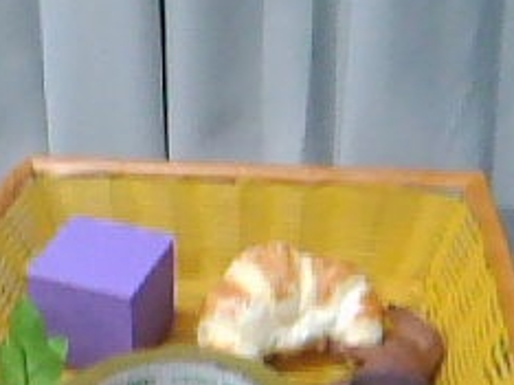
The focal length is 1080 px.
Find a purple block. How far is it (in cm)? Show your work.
Pixel: (106, 273)
Opposite edges: (29, 291), (172, 291)
Size in the image = 172 - 29 = 143 px
Real size ≈ 7.8 cm
Depth = focal length * real size / size in the image = 1080 * 7.8 / 143 = 58.9 cm
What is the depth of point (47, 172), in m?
0.644
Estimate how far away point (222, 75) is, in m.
0.771
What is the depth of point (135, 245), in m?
0.569
